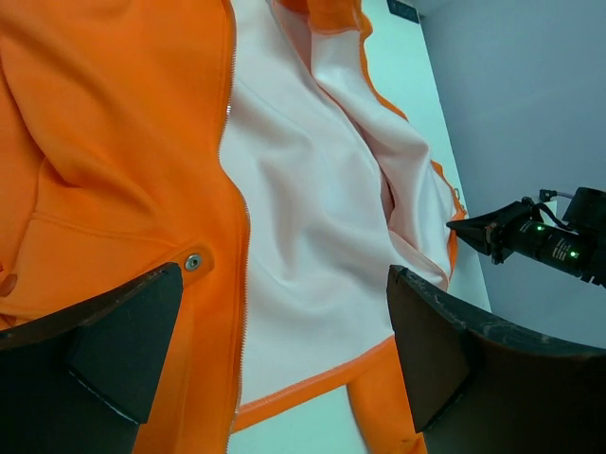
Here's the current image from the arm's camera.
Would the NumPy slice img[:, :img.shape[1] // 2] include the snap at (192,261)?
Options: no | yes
yes
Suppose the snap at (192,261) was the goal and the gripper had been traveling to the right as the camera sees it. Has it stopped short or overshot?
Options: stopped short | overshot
overshot
